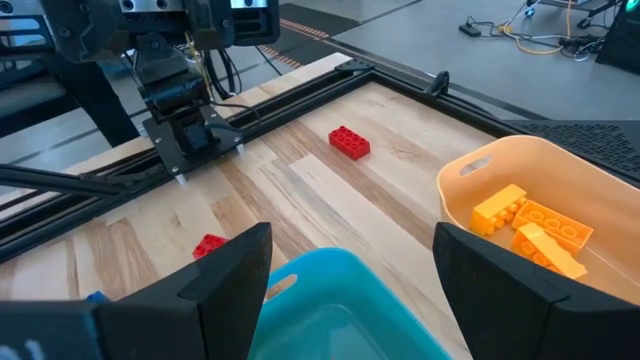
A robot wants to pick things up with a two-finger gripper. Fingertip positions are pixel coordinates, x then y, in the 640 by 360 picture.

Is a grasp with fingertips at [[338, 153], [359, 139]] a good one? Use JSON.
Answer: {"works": true}

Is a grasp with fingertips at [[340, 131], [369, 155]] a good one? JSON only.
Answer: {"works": true}

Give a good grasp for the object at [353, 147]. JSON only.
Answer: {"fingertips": [[327, 137], [366, 157]]}

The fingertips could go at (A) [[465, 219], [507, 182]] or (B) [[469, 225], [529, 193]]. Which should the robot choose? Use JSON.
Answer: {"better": "B", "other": "slips"}

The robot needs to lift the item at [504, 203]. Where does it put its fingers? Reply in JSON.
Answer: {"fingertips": [[483, 196], [515, 219]]}

